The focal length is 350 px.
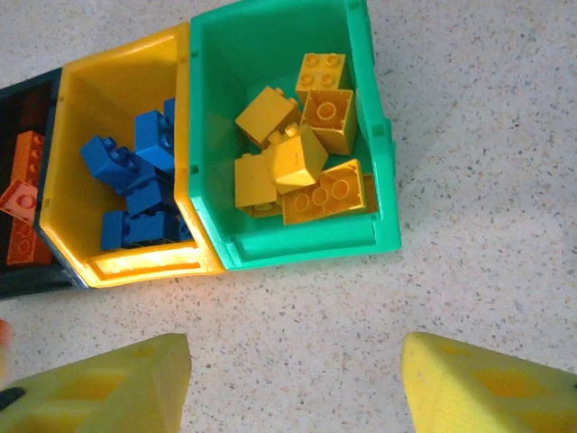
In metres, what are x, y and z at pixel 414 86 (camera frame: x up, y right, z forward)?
(0.105, 0.097, 0.274)

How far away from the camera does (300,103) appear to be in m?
0.290

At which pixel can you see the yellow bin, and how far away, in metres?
[149, 263], 0.259 metres

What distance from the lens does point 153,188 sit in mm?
282

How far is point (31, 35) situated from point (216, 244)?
0.446 metres

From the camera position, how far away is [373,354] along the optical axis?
235mm

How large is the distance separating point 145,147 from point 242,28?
0.109m

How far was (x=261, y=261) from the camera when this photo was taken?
9.39 inches

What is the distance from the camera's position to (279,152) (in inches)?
9.38

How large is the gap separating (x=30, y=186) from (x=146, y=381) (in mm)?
338

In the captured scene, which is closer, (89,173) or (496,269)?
(496,269)

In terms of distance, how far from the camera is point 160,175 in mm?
287

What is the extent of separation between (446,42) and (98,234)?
12.46 inches

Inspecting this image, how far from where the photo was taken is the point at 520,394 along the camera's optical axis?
68mm

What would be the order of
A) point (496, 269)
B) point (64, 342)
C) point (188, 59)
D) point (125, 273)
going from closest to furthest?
1. point (496, 269)
2. point (188, 59)
3. point (125, 273)
4. point (64, 342)

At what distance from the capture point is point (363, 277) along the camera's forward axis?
25.0 cm

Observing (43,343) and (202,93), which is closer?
(202,93)

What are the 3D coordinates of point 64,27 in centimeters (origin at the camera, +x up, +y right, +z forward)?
(24.1, -28.2, 43.7)
